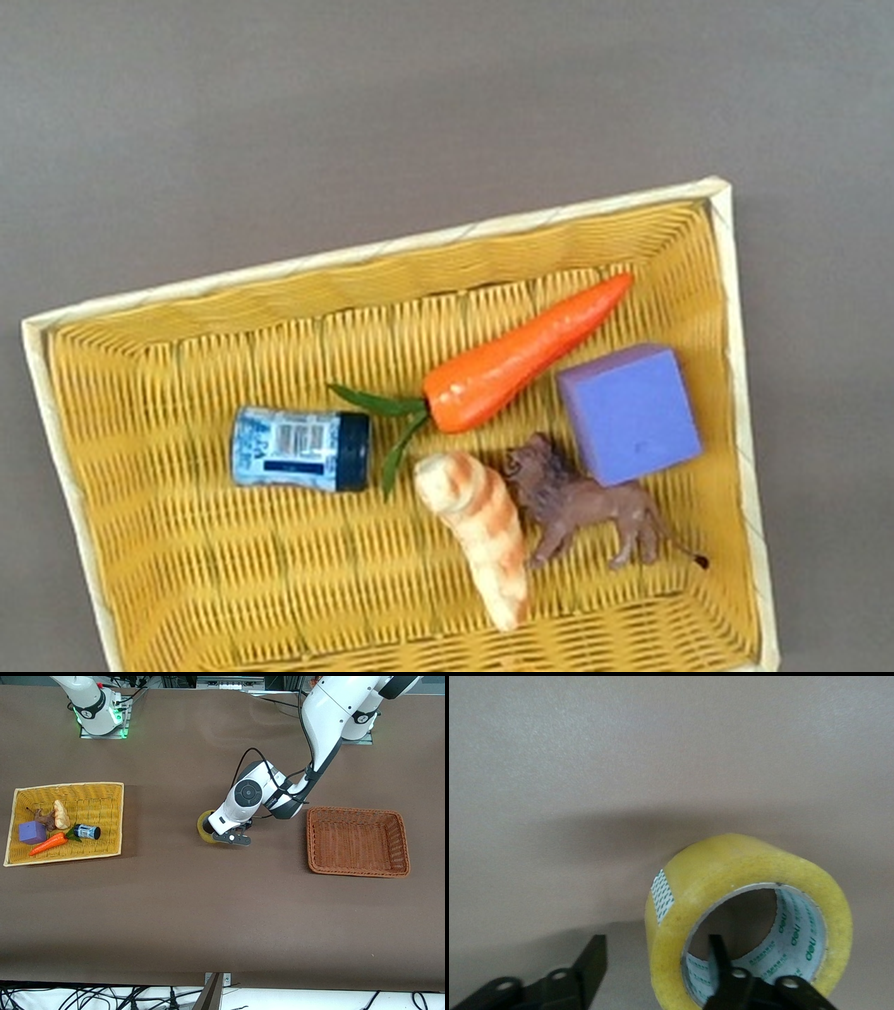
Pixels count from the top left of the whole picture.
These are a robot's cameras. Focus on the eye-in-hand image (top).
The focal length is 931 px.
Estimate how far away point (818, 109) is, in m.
0.55
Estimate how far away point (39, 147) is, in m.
0.55
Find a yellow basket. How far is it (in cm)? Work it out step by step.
Location: (135, 644)
Opposite edges: (82, 560), (747, 427)
Span in the image = sqrt((747 - 82)**2 + (560 - 427)**2) = 678 px
Real span ~ 38.4 cm
Distance = focal length * real span / span in the image = 931 * 38.4 / 678 = 52.7 cm
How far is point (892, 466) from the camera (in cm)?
58.5
